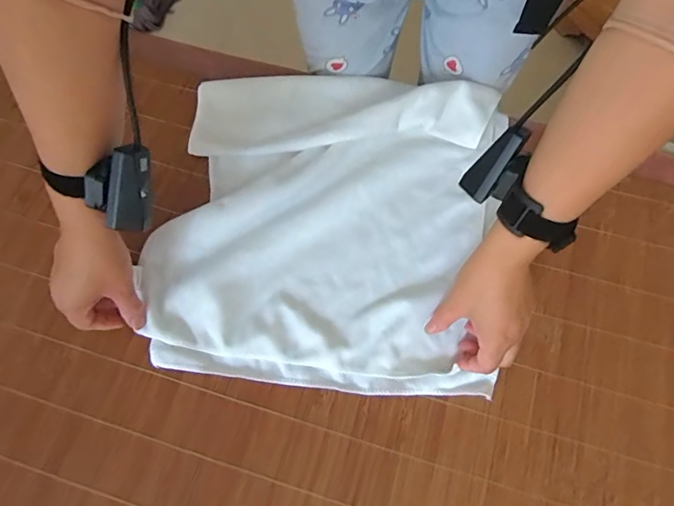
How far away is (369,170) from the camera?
0.574 m

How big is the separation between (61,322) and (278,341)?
0.813ft

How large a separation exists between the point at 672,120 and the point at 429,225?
0.305 m

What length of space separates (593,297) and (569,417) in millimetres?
141

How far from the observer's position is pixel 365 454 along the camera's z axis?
48.1 centimetres

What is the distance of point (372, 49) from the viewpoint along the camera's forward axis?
0.609 m

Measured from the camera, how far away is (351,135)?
22.67 inches

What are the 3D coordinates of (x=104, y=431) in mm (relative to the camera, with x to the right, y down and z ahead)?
(-244, 186, 479)

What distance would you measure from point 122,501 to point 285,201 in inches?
14.14

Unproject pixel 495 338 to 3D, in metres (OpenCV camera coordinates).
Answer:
(0.150, 0.080, 0.429)

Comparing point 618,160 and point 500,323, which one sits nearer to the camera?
point 618,160

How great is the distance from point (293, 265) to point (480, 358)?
0.230m

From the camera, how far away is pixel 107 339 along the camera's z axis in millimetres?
523

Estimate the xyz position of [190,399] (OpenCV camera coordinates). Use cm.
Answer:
(-15.8, 15.8, 49.4)

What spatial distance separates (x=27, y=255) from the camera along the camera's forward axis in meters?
0.551

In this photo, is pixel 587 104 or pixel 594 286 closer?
pixel 587 104

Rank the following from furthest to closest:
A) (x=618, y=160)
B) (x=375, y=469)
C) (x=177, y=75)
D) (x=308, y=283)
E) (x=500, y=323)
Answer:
(x=177, y=75) > (x=308, y=283) > (x=375, y=469) > (x=500, y=323) > (x=618, y=160)

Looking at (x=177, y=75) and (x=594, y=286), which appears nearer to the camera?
(x=594, y=286)

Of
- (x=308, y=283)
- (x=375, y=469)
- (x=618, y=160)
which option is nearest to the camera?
(x=618, y=160)

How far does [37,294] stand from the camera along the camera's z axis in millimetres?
532

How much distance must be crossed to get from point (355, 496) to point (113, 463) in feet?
0.822

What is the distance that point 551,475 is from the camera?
0.473 meters

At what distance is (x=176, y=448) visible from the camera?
1.545ft
